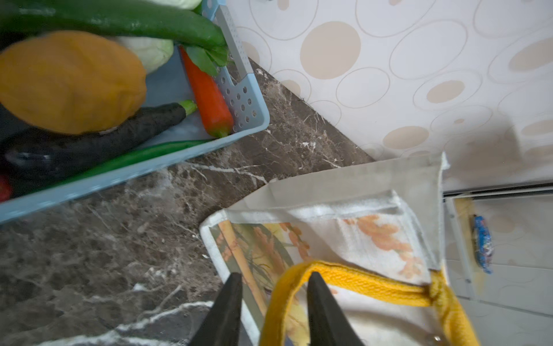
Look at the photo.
Relative to the jaws, the side-to-side position of the blue basket at (168,84) is 13.3 cm to the left.
The blue basket at (168,84) is at a depth of 24.8 cm.
The axial distance from the jaws to the dark long vegetable at (45,160) is 6.7 cm.
In the gripper frame, the vertical correction needed to align with the dark long vegetable at (45,160) is 3.4 cm up.
I need to move sideways to line up with the dark long vegetable at (45,160), and the move is 16.1 cm to the left.
